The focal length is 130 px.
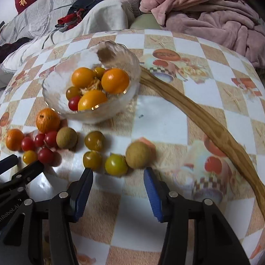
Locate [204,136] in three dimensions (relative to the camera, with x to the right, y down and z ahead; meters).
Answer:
(0.089, 0.004, 0.137)

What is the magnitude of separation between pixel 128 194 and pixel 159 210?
58 millimetres

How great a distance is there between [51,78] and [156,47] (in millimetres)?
201

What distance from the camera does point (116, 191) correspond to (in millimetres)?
120

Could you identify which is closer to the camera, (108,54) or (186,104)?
(186,104)

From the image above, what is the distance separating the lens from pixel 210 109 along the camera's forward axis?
5.96 inches

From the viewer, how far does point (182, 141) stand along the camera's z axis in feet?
0.447

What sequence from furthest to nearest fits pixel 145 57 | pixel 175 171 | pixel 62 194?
pixel 145 57
pixel 175 171
pixel 62 194

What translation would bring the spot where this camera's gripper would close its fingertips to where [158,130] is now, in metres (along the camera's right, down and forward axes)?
(0.044, -0.045, 0.017)

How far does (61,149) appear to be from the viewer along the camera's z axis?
142mm

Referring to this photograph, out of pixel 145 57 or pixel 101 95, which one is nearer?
pixel 101 95

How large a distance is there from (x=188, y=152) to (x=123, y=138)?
3.04 inches

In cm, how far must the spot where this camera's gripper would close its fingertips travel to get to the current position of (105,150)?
3.1

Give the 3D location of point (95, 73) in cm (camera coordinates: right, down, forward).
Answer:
(-5.0, -8.3, 15.7)

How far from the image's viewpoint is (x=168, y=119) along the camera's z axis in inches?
5.85

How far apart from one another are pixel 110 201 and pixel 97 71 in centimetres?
16.9

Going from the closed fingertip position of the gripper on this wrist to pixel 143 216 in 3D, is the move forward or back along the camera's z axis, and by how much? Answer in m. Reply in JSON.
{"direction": "back", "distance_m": 0.018}

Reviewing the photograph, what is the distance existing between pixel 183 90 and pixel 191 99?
0.056ft

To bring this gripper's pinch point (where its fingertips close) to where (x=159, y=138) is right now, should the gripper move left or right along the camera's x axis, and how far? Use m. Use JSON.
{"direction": "right", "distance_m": 0.045}

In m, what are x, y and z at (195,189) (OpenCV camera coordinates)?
(0.071, 0.060, 0.115)

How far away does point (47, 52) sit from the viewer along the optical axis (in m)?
0.257

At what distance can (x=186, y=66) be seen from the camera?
0.610 feet

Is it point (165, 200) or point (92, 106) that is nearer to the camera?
point (165, 200)

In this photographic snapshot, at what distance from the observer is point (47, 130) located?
13.6 cm

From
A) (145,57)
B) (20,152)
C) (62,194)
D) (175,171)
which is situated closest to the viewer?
(62,194)

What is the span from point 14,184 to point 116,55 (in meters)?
0.209

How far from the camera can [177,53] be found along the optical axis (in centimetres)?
20.0
